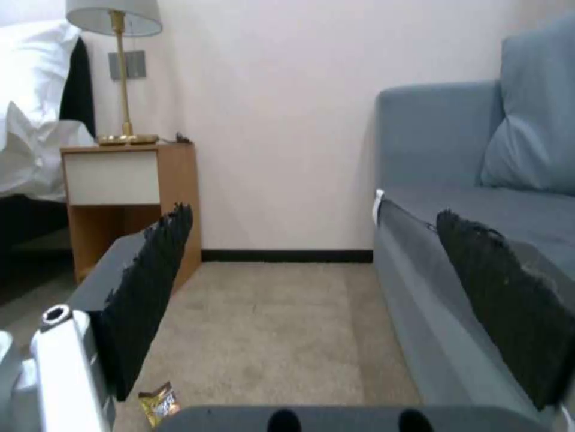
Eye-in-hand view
> What is the distance between the camera and pixel x=266, y=362?
0.80 metres
> From the camera's point of view, is the shiny gold-brown wrapper located at x=159, y=403 or pixel x=94, y=105 farther away?
Pixel x=94, y=105
> Is pixel x=100, y=236 at less than 0.6 metres from the camera?
No
> Determine whether pixel x=202, y=344 is positioned farther from the camera than pixel x=125, y=25.
No
> Is it more than 3 metres from the camera to pixel x=268, y=216?
No
